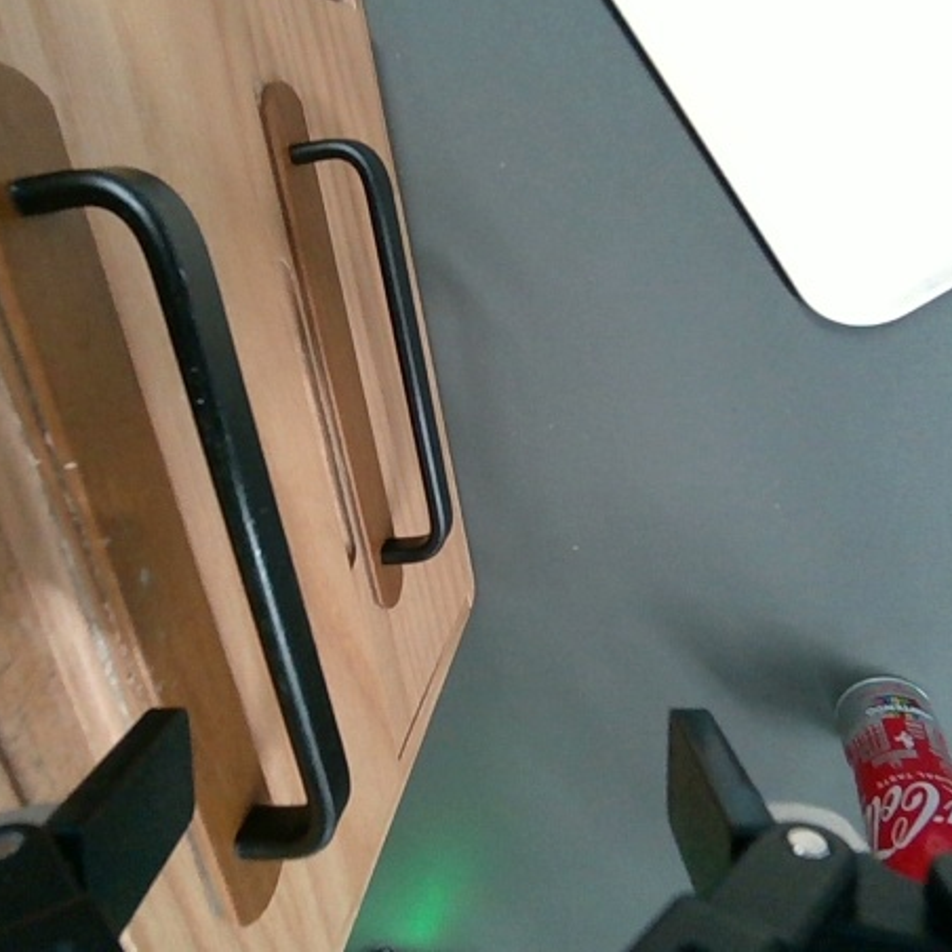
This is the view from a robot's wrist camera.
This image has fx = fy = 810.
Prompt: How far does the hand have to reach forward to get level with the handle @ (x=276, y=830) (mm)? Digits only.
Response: 45

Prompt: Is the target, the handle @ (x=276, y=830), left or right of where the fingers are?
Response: left

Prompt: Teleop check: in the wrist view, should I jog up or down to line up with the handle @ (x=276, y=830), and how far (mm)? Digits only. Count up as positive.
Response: -51

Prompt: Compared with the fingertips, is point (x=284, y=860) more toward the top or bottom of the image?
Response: bottom

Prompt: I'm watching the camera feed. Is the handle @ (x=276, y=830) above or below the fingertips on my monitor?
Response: below

